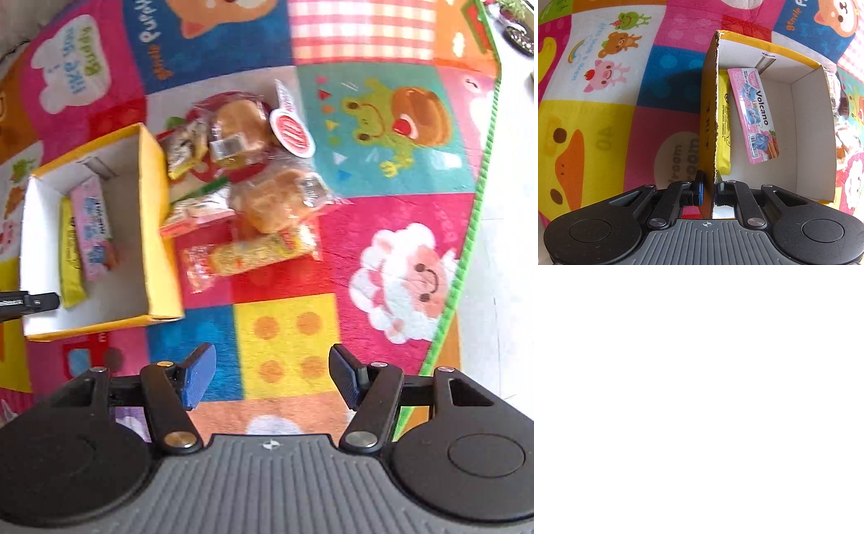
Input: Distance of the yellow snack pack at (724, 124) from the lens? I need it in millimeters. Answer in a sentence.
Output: Along the camera's viewing axis, the yellow snack pack at (724, 124) is 189 millimeters out.
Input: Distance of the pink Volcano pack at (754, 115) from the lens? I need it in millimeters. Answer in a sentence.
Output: Along the camera's viewing axis, the pink Volcano pack at (754, 115) is 196 millimeters out.
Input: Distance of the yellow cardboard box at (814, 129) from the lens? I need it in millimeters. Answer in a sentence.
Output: Along the camera's viewing axis, the yellow cardboard box at (814, 129) is 182 millimeters out.
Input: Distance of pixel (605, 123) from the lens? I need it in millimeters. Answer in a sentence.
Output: Along the camera's viewing axis, pixel (605, 123) is 186 millimeters out.
